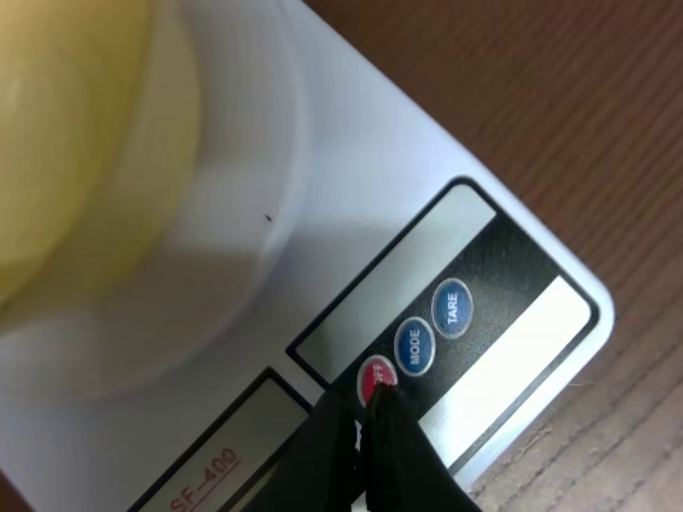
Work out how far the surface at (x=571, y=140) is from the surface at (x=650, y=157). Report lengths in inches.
Somewhere around 1.0in.
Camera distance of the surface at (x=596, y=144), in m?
Approximately 0.142m.
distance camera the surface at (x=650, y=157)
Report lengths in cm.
Depth: 13.9cm.
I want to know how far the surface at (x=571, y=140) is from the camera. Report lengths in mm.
Roughly 142mm.
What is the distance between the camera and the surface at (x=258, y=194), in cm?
About 11.4cm from the camera.
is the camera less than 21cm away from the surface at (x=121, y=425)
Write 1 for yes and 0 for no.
1
